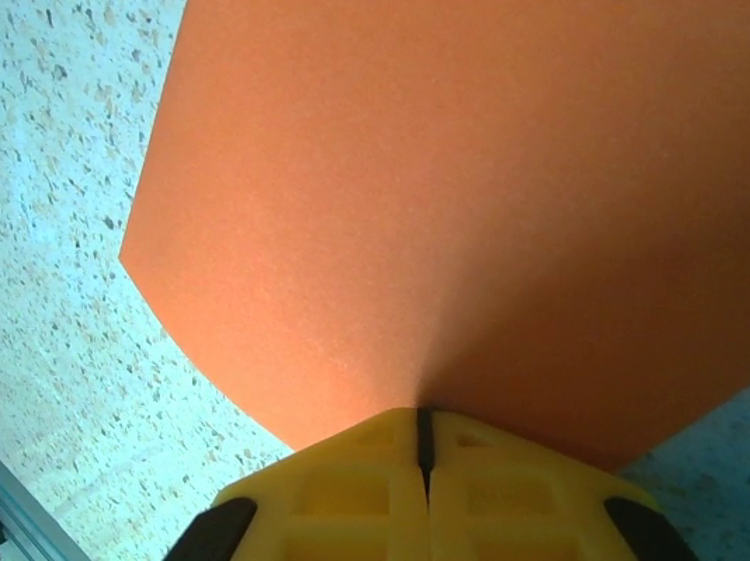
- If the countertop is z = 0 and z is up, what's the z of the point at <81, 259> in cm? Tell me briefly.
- It's 0.0 cm up.
